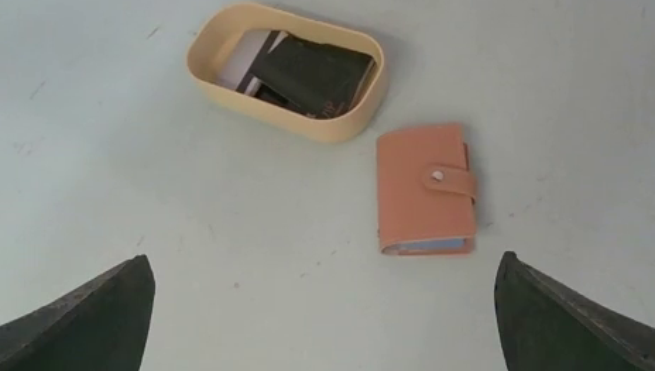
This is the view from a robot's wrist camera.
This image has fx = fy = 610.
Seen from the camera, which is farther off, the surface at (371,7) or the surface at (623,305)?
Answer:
the surface at (371,7)
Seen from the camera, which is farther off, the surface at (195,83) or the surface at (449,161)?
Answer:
the surface at (195,83)
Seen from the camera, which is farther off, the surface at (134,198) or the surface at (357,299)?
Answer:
the surface at (134,198)
